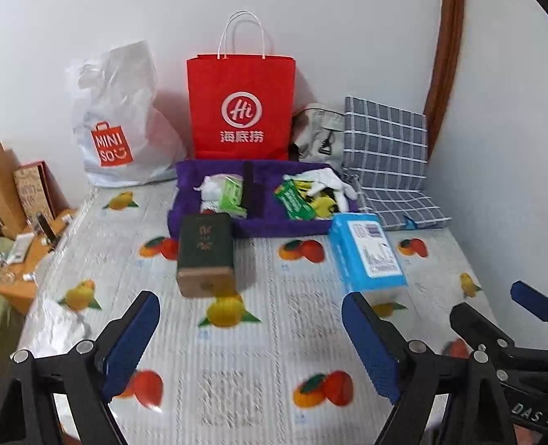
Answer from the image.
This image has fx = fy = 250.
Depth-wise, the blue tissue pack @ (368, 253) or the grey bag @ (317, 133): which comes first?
the blue tissue pack
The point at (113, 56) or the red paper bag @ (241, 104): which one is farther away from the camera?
the red paper bag @ (241, 104)
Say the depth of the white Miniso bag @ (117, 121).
approx. 15.0 inches
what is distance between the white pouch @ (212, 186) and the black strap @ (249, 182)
approx. 3.0 inches
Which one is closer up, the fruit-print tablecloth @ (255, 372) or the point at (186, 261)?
the fruit-print tablecloth @ (255, 372)
